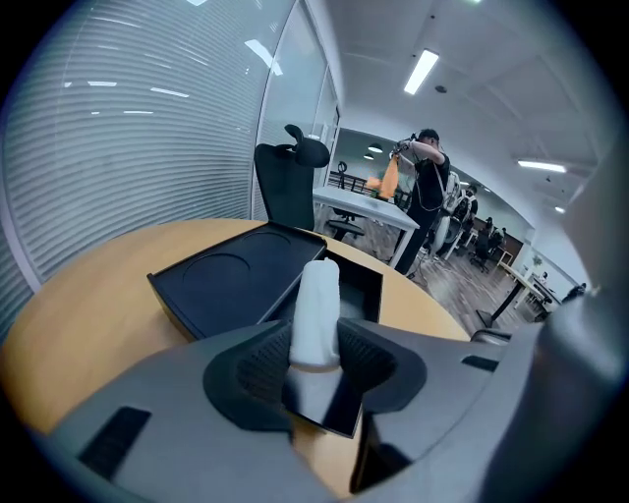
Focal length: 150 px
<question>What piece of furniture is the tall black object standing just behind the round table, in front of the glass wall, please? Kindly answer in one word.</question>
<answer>Chair</answer>
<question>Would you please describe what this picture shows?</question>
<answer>A gripper is seen in close-up over a round wooden table with a black box-like container on it, in an office with a blind-covered glass wall, chairs, desks and people in the background.</answer>
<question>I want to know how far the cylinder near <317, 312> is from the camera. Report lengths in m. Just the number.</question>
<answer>0.099</answer>
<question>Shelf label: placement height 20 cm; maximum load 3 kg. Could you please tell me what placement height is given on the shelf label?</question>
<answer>The placement height given is 20 cm.</answer>
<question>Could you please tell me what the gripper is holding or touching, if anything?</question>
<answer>The gripper is holding a white, roughly cylindrical object upright between its black fingers.</answer>
